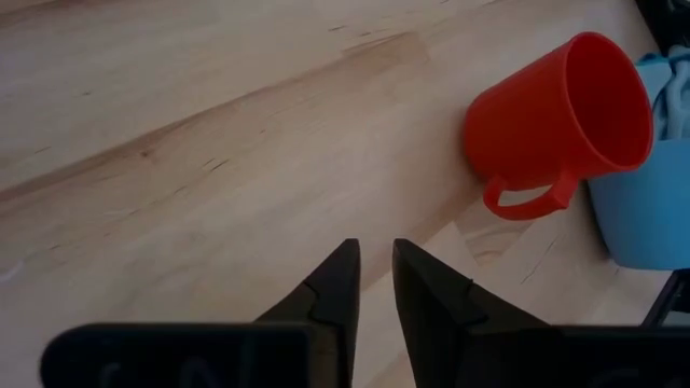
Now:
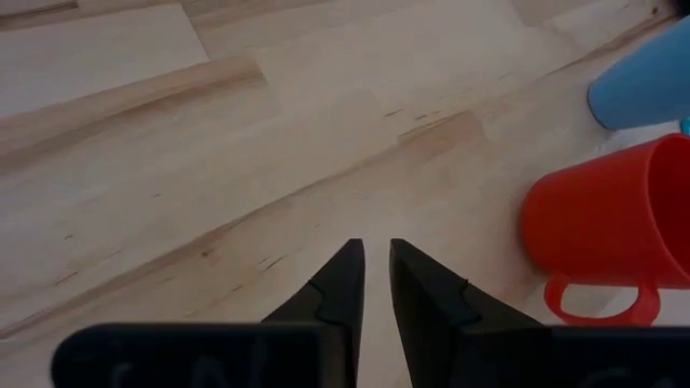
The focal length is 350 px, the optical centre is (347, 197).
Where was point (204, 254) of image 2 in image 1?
[144, 155]
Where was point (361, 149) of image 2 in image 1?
[306, 60]
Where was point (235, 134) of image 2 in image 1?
[172, 36]
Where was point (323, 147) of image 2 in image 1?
[267, 55]
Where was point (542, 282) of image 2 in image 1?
[482, 191]
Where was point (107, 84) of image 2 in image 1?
out of view
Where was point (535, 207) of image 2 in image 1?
[475, 119]
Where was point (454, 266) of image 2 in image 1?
[401, 176]
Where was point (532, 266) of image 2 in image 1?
[474, 179]
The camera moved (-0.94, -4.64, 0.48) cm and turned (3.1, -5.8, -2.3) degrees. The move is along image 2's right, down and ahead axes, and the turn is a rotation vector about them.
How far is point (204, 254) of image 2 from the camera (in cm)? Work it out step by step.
Same point in image 1: (144, 155)
Lens distortion: small
Without the rotation = (144, 155) rotated by (-3.1, 5.8, 2.3) degrees = (191, 169)
Parallax in y = 169 − 254 = -85 px
Pixels from centre = 169 − 197 = -28 px
Depth = (focal length × move down − pixels from centre × move ahead) / parallax = (350 × (-4.64) − (-28) × 0.48) / (-85) = (-1624 − (-13.44)) / (-85) = -1610.56 / (-85) = 18.9 cm
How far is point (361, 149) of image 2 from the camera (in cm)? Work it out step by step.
Same point in image 1: (306, 60)
Lens distortion: small
Without the rotation = (306, 60) rotated by (-3.1, 5.8, 2.3) degrees = (347, 81)
Parallax in y = 81 − 149 = -68 px
Pixels from centre = 81 − 197 = -116 px
Depth = (focal length × move down − pixels from centre × move ahead) / parallax = (350 × (-4.64) − (-116) × 0.48) / (-68) = (-1624 − (-55.68)) / (-68) = -1568.32 / (-68) = 23.1 cm
